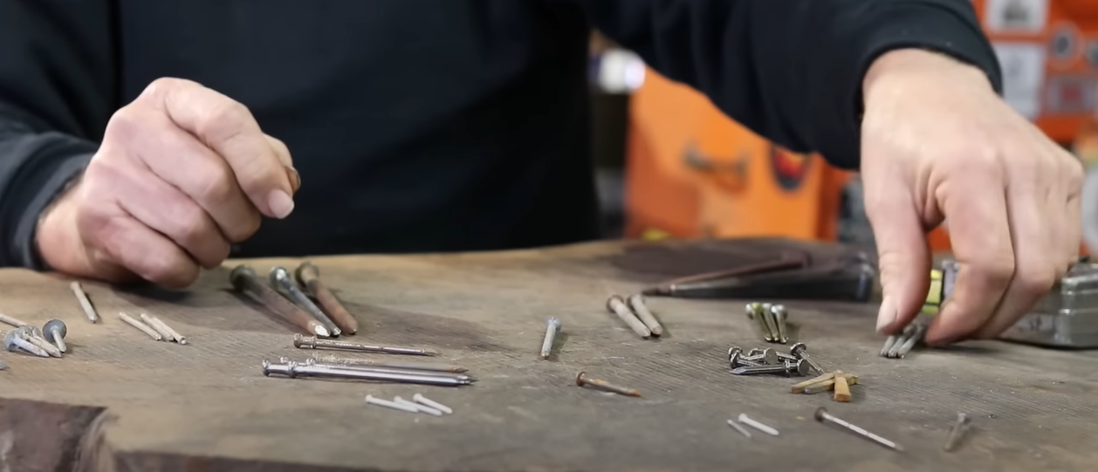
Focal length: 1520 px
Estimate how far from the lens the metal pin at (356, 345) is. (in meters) around 1.02 m
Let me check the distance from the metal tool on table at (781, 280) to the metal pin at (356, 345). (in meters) around 0.41 m
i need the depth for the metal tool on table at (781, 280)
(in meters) around 1.27 m
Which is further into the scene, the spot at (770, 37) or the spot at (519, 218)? the spot at (519, 218)
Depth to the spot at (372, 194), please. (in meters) around 1.51 m
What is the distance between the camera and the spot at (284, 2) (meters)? around 1.46 m
